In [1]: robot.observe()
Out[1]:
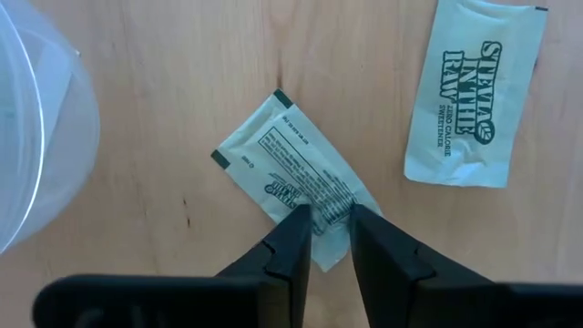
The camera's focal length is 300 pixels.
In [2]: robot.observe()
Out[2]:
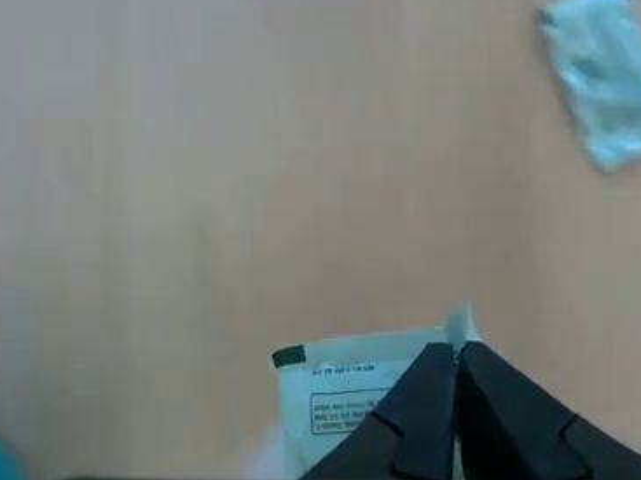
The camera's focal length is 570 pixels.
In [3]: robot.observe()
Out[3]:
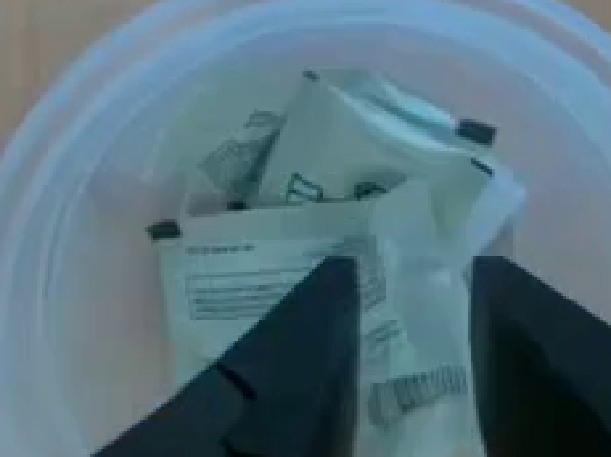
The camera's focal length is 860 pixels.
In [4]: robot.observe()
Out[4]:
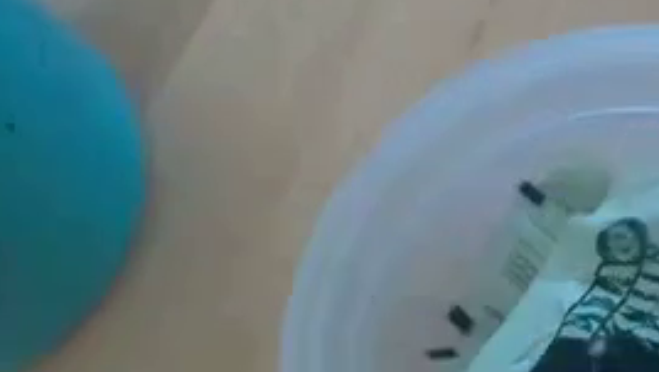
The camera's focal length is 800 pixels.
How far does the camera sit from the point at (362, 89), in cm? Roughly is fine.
around 20 cm
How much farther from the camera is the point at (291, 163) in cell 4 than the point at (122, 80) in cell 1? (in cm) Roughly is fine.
11 cm
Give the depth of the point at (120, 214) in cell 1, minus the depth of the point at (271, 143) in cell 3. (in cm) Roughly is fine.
-4 cm
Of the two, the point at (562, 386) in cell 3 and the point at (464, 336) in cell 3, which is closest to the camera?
the point at (562, 386) in cell 3
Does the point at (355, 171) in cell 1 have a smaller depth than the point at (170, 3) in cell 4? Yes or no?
yes
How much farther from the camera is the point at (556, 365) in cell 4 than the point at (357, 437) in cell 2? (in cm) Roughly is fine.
2 cm
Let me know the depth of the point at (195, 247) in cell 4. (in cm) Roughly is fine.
around 20 cm
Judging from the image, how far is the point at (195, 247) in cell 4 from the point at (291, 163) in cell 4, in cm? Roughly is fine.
around 3 cm
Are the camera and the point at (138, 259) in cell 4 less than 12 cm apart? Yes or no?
no
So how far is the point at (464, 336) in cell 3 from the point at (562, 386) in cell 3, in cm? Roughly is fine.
around 6 cm
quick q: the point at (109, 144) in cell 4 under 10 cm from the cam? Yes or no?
no
